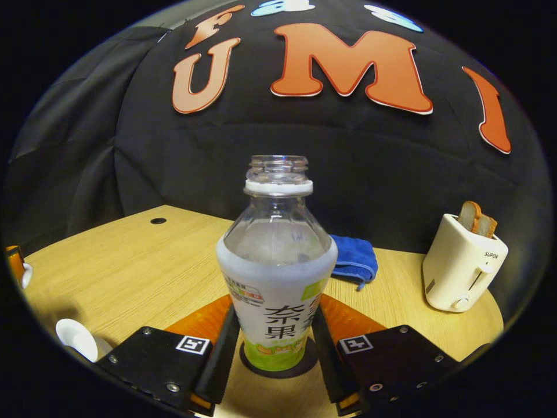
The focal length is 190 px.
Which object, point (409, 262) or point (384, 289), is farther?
point (409, 262)

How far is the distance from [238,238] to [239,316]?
0.057 m

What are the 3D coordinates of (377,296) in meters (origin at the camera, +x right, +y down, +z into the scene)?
(0.164, 0.161, 0.245)

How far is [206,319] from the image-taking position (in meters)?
0.090

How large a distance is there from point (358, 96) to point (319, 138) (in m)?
0.133

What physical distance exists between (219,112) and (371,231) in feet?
1.600

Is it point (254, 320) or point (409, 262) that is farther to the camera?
point (409, 262)

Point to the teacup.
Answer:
(75, 340)

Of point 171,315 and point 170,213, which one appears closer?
point 171,315

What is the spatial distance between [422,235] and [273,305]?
17.01 inches

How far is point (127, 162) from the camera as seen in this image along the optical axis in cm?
51.7

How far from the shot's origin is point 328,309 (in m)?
0.103

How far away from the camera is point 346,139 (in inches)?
12.71

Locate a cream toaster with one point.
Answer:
[462,264]

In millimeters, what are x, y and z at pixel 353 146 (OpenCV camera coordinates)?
(144, -138, 323)

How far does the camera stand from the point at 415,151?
0.273 m

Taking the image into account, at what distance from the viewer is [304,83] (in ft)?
0.984

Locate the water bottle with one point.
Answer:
(277, 272)

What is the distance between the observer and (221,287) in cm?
25.4

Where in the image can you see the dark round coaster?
[301,364]

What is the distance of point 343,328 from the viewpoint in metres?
0.079
